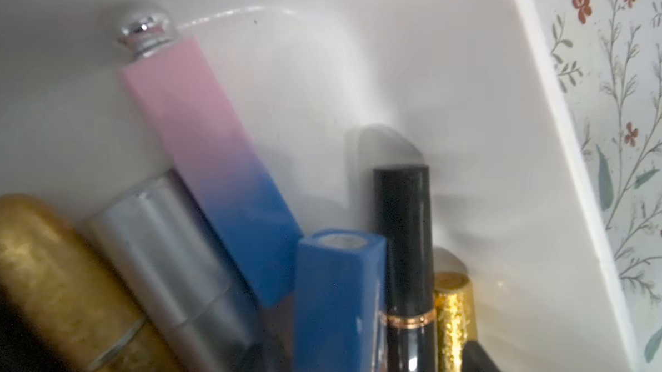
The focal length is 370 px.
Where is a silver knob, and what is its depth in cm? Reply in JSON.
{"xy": [143, 26], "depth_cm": 8.5}
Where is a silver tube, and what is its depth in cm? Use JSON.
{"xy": [173, 267], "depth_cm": 8.9}
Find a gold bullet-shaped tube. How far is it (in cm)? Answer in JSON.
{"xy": [58, 278], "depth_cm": 8.1}
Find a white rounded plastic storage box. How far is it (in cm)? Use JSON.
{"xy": [542, 59], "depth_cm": 8.3}
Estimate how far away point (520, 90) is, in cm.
8.8
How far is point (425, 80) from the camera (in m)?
0.11
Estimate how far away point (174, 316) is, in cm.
8.9
